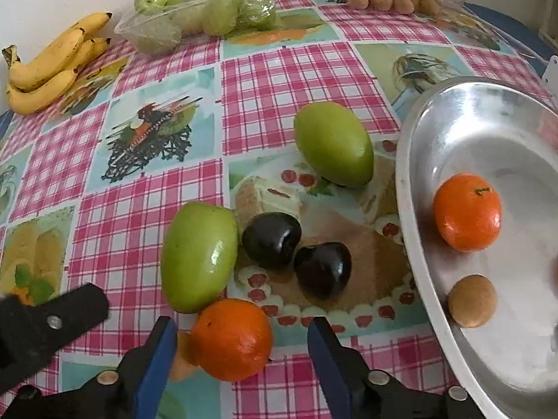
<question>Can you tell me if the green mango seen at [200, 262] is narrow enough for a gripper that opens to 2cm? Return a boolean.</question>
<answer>false</answer>
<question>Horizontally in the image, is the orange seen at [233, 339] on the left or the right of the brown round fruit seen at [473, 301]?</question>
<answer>left</answer>
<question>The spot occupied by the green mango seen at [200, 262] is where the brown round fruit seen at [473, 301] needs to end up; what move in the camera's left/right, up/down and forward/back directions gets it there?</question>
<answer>left 12.4cm; up 1.8cm; forward 2.9cm</answer>
